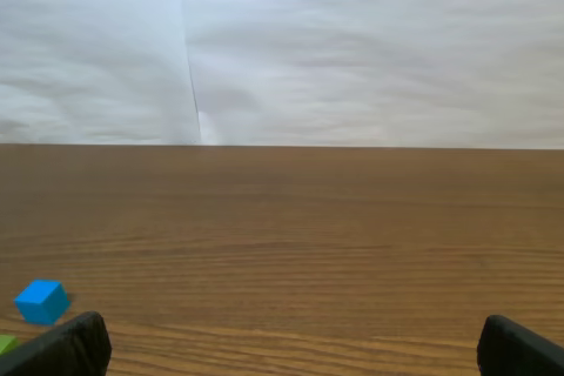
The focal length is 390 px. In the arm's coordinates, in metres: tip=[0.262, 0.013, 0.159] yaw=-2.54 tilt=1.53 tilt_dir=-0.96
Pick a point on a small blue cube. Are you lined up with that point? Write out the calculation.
Small blue cube: pixel (42, 303)
Where the gripper would land if it went straight down: below the image
Error right in the image ≈ -0.217 m
Error up in the image ≈ 0.162 m
Image right, in the arm's axes = (cos(yaw), sin(yaw)) = (cos(-2.54), sin(-2.54)) = (-0.824, -0.566)
Image up, in the arm's axes = (-sin(yaw), cos(yaw)) = (0.566, -0.824)
Move = error right * image right + error up * image up = -0.217 * (-0.824, -0.566) + 0.162 * (0.566, -0.824) = (0.270, -0.011) m
Goal = tip + move = (0.262, 0.013) + (0.270, -0.011) = (0.532, 0.002) m
Distance to move = sqrt(0.270^2 + (-0.011)^2) = 0.270 m
Lined up (within 0.02 m)? 0.270 >= 0.02, so no
